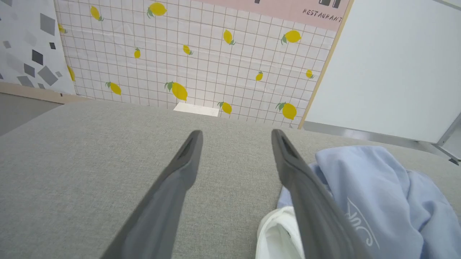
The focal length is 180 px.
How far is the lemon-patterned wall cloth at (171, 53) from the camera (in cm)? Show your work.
Real size ≈ 123.8 cm
Endpoints: (62, 37), (318, 76)
Apparent size = sqrt((318 - 62)^2 + (76 - 37)^2) = 259 px
Distance = focal length * real size / apparent size = 180 * 123.8 / 259 = 86.0 cm
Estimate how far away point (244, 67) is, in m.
0.840
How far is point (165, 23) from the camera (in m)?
0.755
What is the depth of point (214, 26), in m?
0.757
